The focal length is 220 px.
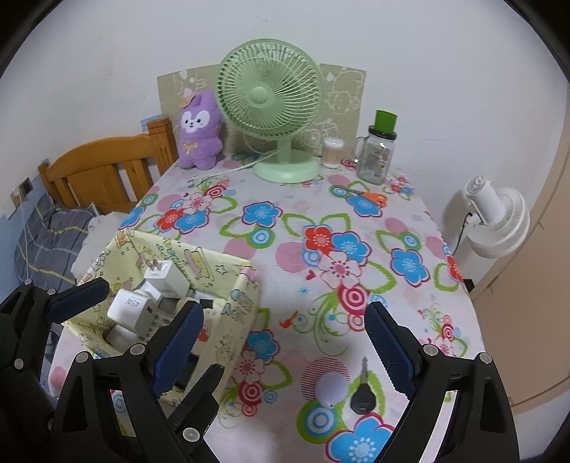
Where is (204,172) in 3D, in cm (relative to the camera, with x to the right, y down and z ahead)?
(-21.0, -18.9, 53.8)

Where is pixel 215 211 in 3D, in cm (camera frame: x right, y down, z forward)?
(-13.5, -6.5, 42.1)

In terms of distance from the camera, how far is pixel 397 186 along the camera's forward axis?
0.52 m

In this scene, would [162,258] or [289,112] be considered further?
[289,112]

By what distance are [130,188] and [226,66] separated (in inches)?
26.35

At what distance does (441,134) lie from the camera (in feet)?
1.62

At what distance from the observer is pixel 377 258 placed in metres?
0.34

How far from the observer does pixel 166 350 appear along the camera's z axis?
70 mm

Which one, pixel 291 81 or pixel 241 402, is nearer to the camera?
pixel 241 402

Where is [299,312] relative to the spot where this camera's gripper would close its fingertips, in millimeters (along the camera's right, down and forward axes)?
(20, 54, 149)

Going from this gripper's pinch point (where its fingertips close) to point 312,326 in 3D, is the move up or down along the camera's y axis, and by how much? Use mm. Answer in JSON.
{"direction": "down", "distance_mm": 69}

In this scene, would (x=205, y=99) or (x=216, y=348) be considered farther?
(x=205, y=99)

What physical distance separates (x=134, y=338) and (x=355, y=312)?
11.77 inches

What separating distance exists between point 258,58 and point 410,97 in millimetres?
445

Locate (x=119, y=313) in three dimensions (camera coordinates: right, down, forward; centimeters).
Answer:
(-19.9, 8.4, 20.1)

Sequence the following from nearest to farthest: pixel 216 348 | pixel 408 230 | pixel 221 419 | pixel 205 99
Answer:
pixel 216 348
pixel 221 419
pixel 408 230
pixel 205 99

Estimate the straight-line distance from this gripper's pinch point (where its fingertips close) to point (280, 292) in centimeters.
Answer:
17.3

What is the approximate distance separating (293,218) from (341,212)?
0.10 metres

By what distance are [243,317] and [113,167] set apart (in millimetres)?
827

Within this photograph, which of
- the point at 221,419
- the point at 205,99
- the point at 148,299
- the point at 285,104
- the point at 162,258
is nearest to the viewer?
the point at 221,419

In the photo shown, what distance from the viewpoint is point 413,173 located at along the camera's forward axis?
2.022 feet

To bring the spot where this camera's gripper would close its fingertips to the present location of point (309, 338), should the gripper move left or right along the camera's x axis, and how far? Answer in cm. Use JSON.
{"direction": "right", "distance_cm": 3.1}

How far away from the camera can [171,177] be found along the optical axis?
1.726 feet

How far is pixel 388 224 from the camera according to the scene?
40.6 cm

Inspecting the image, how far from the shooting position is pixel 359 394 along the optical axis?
0.20m

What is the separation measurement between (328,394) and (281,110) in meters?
0.44

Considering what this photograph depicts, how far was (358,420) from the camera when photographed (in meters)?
0.18
